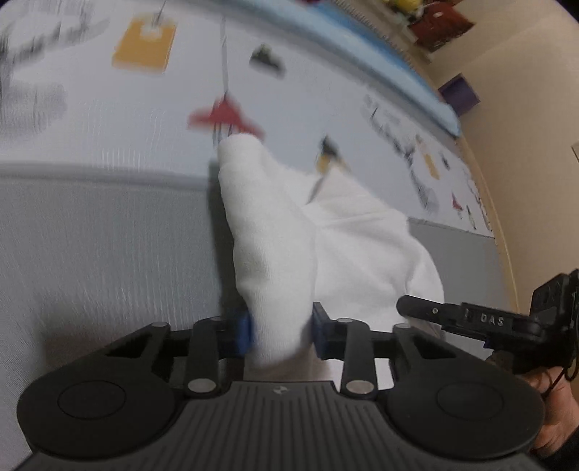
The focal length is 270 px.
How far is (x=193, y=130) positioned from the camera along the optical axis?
210mm

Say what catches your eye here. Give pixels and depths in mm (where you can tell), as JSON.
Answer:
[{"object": "beige wall", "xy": [525, 109]}, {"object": "small white garment", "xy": [326, 246], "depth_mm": 191}]

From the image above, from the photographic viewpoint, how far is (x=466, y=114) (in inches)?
45.71

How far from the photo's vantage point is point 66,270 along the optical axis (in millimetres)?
123

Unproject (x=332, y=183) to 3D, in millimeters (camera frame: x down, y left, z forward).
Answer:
(-48, -39, 215)

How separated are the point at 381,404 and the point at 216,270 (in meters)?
0.15

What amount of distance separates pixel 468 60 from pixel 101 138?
1765mm

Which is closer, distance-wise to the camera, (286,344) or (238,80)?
(286,344)

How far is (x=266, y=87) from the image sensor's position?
0.29 m

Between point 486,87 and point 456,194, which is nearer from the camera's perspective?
point 456,194

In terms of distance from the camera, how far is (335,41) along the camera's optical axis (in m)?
0.48

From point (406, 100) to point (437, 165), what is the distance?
9.45 inches

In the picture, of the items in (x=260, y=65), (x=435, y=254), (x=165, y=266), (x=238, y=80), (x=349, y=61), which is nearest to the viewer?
(x=165, y=266)

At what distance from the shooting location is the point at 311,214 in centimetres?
19.5

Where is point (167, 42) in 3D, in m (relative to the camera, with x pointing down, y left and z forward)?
(-0.225, 0.131, 0.222)

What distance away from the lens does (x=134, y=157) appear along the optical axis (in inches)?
6.72

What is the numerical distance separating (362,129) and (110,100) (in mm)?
359

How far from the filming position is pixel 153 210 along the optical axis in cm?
16.9
